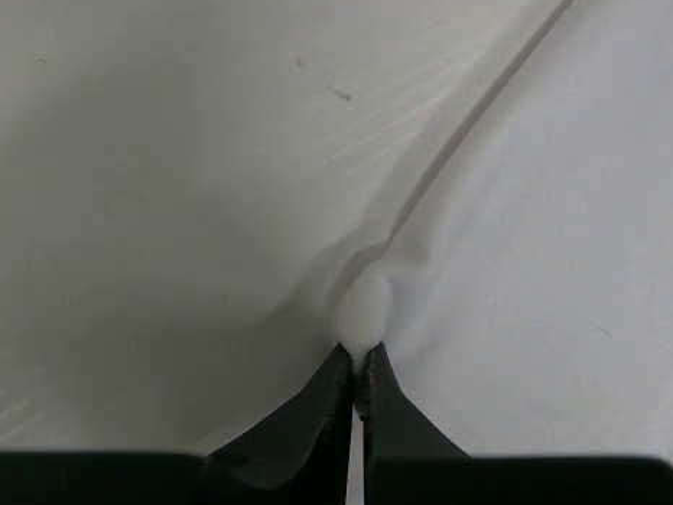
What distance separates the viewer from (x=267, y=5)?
0.12 m

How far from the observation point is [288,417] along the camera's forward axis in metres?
0.09

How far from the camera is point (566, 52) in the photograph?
6.00 inches

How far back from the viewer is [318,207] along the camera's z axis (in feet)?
0.44

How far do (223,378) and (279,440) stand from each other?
0.183 feet

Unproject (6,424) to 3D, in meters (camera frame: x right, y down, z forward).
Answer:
(-0.068, 0.036, 0.119)

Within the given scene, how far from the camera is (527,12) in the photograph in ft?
0.48

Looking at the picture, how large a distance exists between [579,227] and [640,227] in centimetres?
2.7

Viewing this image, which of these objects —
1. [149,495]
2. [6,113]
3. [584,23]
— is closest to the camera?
[149,495]

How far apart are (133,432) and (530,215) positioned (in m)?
0.12

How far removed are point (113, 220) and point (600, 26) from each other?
0.14 metres

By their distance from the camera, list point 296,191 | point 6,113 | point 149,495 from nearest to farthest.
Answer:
point 149,495, point 6,113, point 296,191

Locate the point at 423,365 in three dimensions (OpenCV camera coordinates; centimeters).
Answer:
(2.5, 3.2, 15.6)

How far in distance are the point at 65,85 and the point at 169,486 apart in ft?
0.33

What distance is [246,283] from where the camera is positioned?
0.13 metres

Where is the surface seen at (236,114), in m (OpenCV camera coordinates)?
(-0.021, -0.029, 0.124)

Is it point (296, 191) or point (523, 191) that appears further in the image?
point (523, 191)

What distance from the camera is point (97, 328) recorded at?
12.2 centimetres

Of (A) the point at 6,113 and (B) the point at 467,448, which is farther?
(B) the point at 467,448

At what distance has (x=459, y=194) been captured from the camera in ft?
0.49

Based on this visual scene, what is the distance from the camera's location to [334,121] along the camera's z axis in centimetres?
13.3

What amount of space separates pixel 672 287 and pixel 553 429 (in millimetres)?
65
